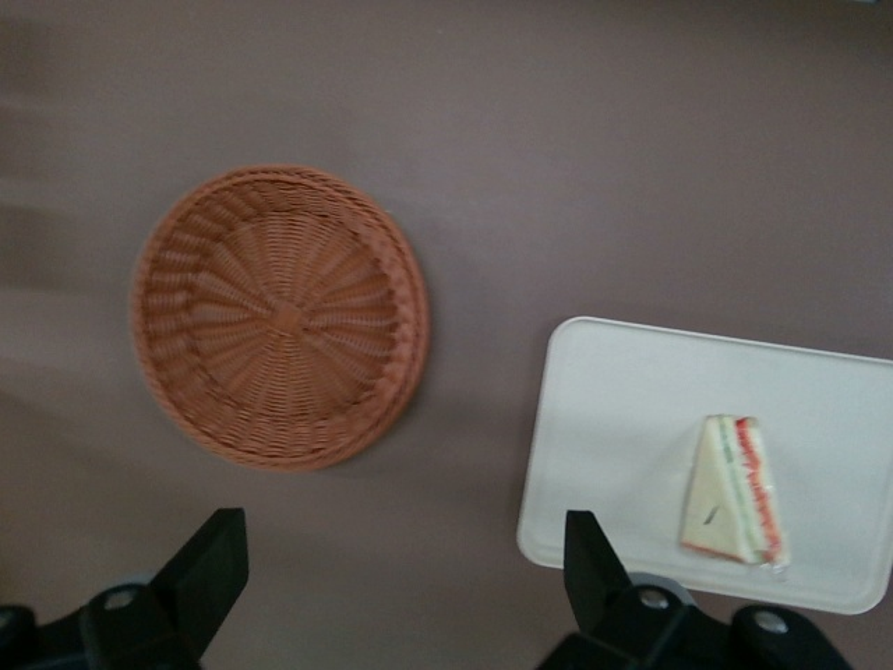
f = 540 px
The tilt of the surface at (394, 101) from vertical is 90°.
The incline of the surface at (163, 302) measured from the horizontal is 51°.
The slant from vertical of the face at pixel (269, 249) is 88°.
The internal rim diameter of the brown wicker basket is 10.8 in.
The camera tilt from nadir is 6°.
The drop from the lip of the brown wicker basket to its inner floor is 1.8 in.
